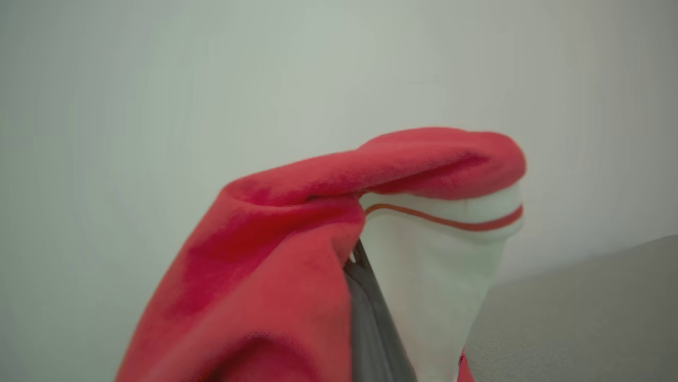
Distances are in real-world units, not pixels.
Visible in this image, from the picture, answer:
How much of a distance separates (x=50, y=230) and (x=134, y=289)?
23.5 centimetres

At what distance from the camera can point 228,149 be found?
0.593m

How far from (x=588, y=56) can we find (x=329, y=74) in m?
0.691

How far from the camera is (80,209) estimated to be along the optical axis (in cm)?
57.4

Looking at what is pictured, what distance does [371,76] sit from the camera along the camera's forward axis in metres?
0.601

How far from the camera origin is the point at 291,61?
0.581m

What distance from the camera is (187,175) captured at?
59.0 cm

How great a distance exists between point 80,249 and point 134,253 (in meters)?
0.127

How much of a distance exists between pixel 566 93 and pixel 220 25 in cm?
86.9

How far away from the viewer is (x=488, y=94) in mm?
628

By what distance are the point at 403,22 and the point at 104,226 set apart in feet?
2.783

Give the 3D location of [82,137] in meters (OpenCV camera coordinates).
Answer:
(-0.570, -0.165, 0.555)

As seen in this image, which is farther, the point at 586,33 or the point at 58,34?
the point at 586,33

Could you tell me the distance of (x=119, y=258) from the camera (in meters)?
0.596

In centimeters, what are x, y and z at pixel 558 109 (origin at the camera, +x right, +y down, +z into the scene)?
(57.9, -26.7, 64.7)

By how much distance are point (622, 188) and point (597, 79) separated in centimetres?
31.9

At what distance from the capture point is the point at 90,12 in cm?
51.9

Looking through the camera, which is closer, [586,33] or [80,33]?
[80,33]

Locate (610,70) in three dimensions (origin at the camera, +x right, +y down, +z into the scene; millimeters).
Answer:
(745, -381, 647)

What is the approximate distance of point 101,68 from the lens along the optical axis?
0.539 meters
